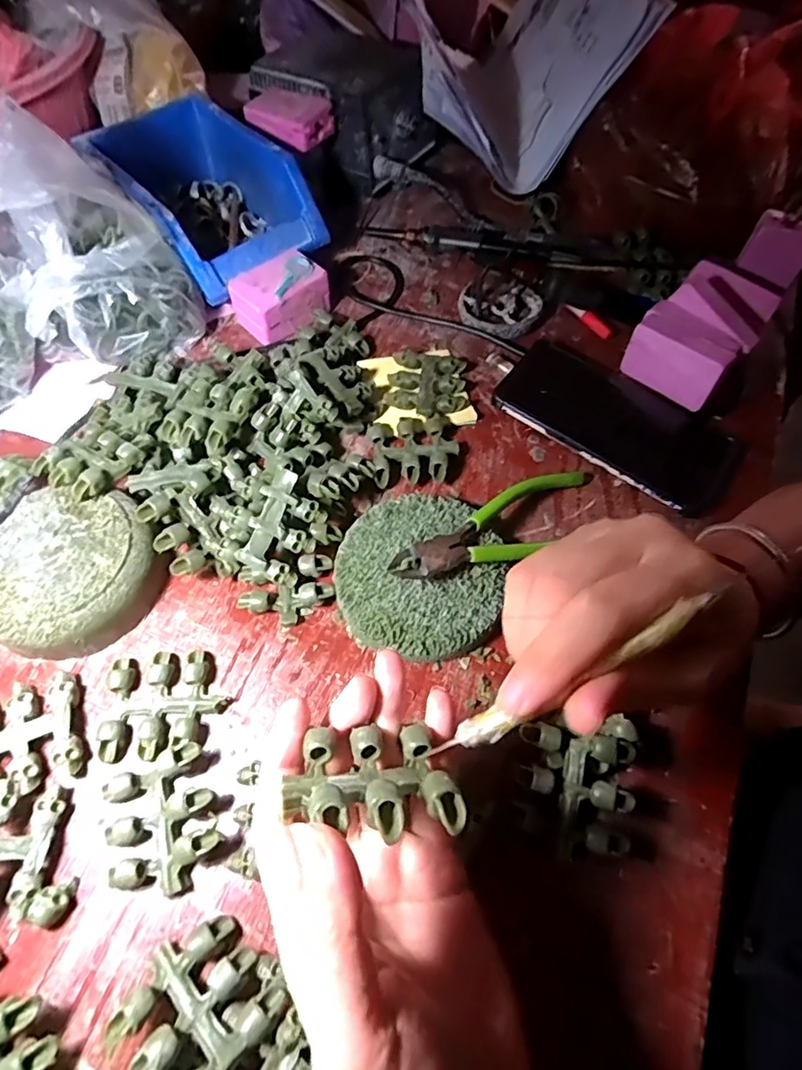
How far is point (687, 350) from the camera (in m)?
0.388
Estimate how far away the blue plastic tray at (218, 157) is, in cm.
46.3
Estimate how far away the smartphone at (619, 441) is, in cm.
39.8
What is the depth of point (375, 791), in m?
0.192
